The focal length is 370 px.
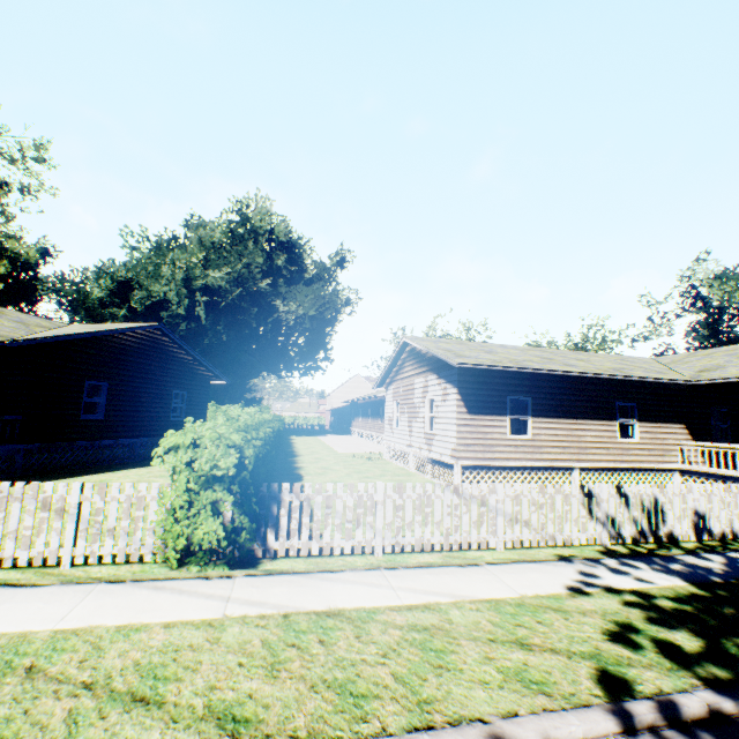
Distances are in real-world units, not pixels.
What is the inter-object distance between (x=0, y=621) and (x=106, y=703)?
2237 mm

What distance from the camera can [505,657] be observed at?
3834 millimetres

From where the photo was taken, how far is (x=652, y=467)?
1536 cm

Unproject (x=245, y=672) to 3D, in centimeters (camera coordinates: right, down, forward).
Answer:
(-116, 284, 346)

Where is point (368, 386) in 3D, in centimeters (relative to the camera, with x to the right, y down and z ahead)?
(-12, 341, 7531)

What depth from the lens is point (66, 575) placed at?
5.51 metres

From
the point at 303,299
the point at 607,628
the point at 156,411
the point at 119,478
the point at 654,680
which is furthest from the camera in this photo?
the point at 303,299

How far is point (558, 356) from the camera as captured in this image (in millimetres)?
17719

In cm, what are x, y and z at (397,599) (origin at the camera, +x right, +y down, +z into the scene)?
(38, 311, 498)

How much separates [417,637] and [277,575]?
2.41 m

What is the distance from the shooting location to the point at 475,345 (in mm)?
18125

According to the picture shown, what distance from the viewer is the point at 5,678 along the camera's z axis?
10.7 ft

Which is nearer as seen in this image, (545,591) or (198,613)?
(198,613)

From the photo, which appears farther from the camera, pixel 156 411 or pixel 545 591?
pixel 156 411

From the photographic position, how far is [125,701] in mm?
3059

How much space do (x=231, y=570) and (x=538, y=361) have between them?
13.2m

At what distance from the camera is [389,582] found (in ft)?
18.0

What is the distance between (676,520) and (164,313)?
3961 cm

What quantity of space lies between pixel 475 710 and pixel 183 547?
15.6ft

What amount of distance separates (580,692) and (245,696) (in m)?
3.00

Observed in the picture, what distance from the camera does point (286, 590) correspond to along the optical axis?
511cm

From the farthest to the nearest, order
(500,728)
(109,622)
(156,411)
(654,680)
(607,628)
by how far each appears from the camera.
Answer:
(156,411), (607,628), (109,622), (654,680), (500,728)

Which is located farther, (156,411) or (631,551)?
(156,411)
